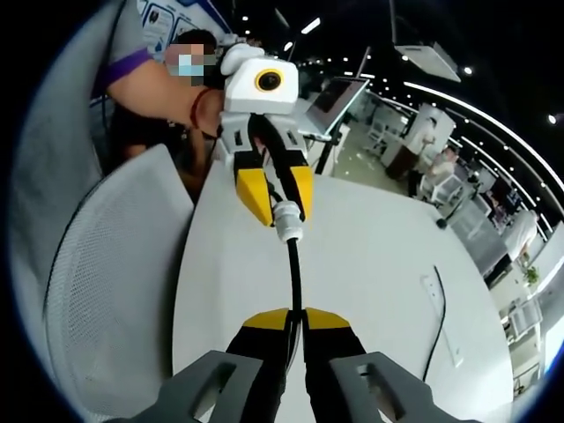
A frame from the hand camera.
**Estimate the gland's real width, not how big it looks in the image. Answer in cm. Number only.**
1.8

